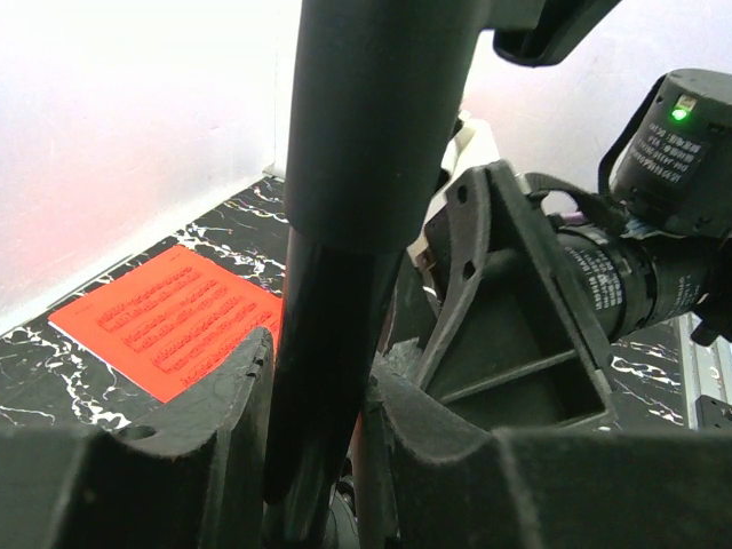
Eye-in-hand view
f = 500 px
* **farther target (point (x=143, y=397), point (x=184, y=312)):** point (x=184, y=312)
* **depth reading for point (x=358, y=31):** 2.4 inches
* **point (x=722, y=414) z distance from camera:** 24.3 inches
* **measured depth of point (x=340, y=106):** 2.6 inches
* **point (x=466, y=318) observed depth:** 7.0 inches
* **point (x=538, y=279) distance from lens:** 7.1 inches
